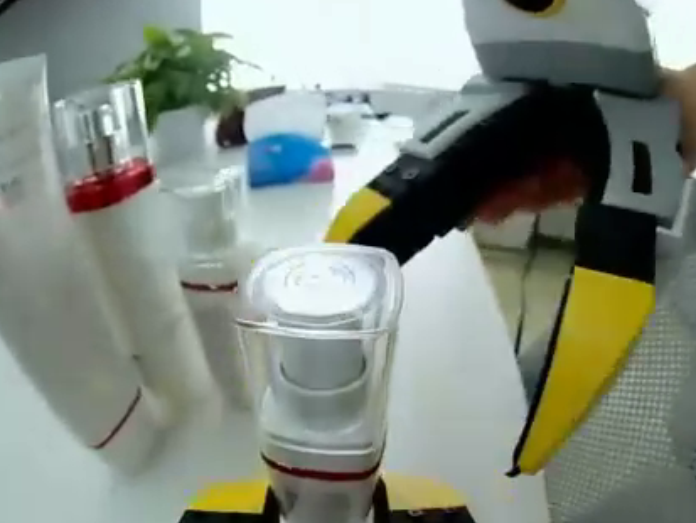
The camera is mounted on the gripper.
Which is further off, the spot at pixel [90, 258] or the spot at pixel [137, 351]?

It's the spot at pixel [137, 351].

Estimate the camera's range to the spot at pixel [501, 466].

The camera is 14.5 cm from the spot at pixel [501, 466].

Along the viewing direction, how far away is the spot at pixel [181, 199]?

Somewhere near 11.7 cm.

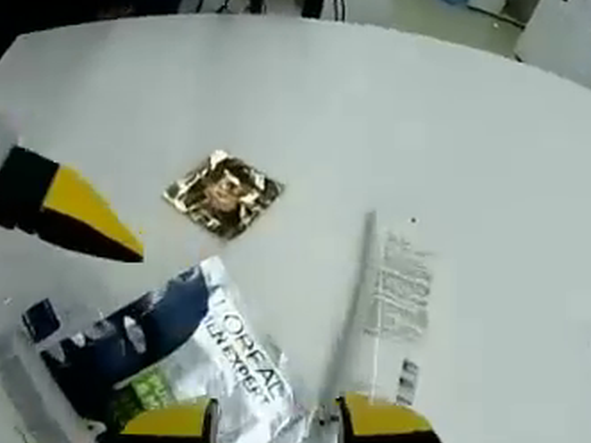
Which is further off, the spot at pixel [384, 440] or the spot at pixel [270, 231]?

It's the spot at pixel [270, 231].

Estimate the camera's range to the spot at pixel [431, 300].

The camera is 23.6 cm from the spot at pixel [431, 300].

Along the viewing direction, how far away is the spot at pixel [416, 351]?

Somewhere near 21.4 cm.

